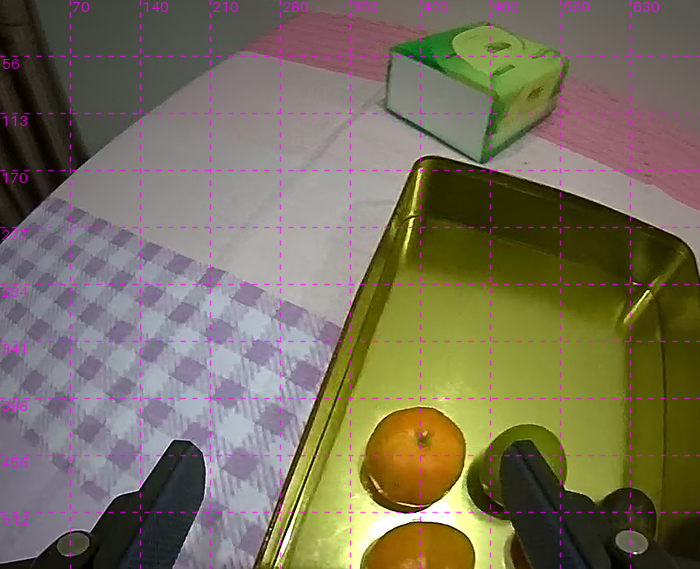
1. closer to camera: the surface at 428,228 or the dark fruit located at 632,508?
The dark fruit located at 632,508
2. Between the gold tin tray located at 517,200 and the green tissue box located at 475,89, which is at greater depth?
The green tissue box
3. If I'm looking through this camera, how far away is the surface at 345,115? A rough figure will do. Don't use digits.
Thirty-seven centimetres
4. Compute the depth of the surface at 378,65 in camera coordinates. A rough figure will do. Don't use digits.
Forty-three centimetres
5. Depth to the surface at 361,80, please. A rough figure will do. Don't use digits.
Forty-one centimetres
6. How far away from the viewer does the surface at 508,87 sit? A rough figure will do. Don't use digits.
Thirty centimetres
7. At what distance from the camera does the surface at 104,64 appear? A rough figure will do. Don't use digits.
Seventy-six centimetres
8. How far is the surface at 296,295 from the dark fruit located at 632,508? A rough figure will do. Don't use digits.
Twenty centimetres
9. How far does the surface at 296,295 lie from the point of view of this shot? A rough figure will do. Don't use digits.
Twenty-five centimetres
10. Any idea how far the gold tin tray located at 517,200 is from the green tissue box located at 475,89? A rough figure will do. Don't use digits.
Ten centimetres
